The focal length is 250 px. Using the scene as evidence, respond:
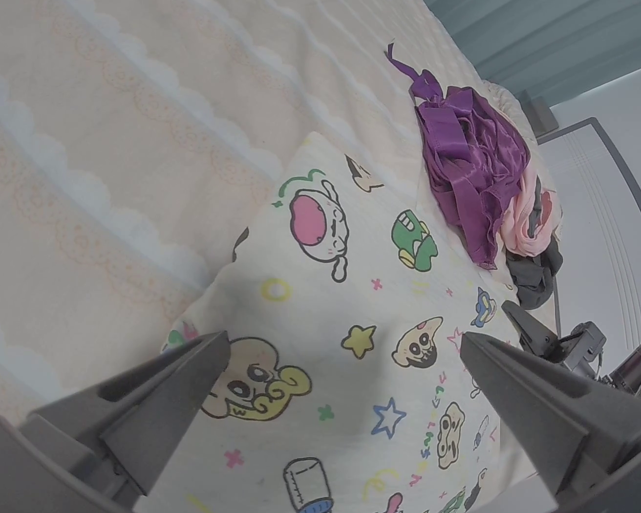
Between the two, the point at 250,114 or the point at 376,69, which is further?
the point at 376,69

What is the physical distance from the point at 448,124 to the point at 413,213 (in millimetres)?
141

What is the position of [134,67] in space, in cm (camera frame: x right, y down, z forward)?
(-10.9, -10.0, 10.0)

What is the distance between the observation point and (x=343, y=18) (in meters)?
0.235

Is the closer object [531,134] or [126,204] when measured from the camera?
[126,204]

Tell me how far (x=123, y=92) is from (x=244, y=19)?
12.3 cm

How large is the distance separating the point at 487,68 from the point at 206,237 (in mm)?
1727

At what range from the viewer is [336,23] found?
0.222 metres

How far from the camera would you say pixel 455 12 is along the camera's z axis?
785mm

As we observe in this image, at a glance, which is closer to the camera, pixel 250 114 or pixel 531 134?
pixel 250 114

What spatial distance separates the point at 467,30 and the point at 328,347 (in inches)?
61.85

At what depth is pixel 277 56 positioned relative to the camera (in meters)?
0.161

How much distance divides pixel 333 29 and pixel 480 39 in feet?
4.429

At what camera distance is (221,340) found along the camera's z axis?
0.095 meters

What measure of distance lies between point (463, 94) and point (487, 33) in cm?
123.7

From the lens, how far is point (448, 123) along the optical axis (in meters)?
0.233

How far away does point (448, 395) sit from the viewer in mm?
165

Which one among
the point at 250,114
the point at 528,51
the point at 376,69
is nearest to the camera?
the point at 250,114

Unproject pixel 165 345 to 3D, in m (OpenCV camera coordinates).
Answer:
(-0.065, 0.039, 0.097)

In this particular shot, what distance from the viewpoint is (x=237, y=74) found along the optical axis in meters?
0.140

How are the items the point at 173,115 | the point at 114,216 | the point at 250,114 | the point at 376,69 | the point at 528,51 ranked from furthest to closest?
the point at 528,51, the point at 376,69, the point at 250,114, the point at 173,115, the point at 114,216

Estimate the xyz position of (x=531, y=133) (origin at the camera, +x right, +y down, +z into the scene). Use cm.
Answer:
(96.7, -53.6, 83.4)

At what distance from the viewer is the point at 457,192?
0.237 meters
